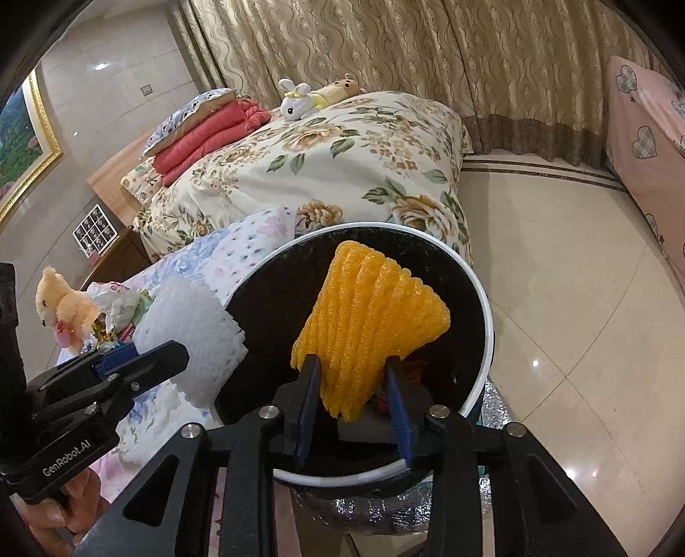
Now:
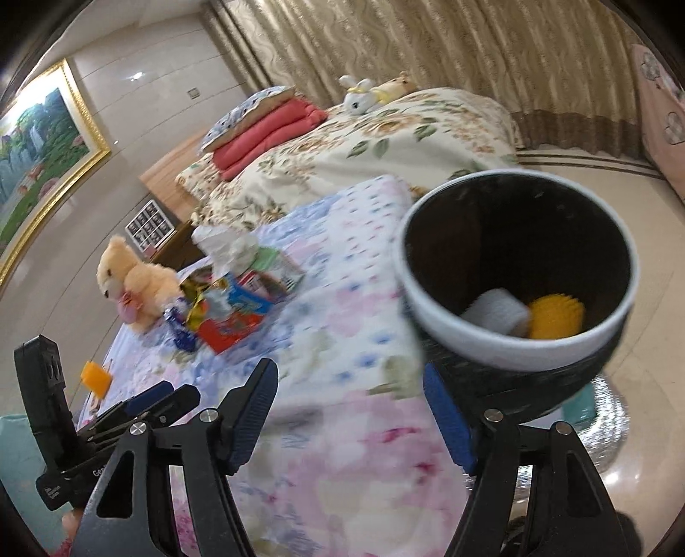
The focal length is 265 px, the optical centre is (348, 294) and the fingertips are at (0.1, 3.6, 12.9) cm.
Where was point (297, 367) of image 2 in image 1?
[157, 419]
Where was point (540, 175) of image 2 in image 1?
[407, 229]
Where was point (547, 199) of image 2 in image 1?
[414, 255]
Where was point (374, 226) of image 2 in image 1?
[236, 278]
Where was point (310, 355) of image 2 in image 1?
[166, 410]
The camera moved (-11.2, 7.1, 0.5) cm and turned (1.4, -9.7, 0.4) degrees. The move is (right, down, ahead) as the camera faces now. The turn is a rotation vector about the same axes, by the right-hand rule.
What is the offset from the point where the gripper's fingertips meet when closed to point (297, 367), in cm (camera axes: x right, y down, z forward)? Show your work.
In image 1: (157, 419)
Lens distortion: too large to triangulate
Depth ≈ 21.2 cm
Right of the camera ≈ -4.2 cm
Down from the camera ≈ 6.1 cm
Offset = (right, down, depth) − fingertips = (-4.2, 6.1, 21.2) − (0.1, 3.6, 12.9) = (-4.3, 2.5, 8.3) cm
Would closing now pinch that exact spot? no
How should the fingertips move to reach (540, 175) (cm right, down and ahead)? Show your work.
In image 1: (407, 229)
Lens distortion: too large to triangulate
Depth ≈ 19.1 cm
Right of the camera ≈ 19.0 cm
Down from the camera ≈ -11.8 cm
Offset = (right, down, depth) − fingertips = (19.0, -11.8, 19.1) − (0.1, 3.6, 12.9) = (18.9, -15.4, 6.2) cm
Would closing now pinch that exact spot? no
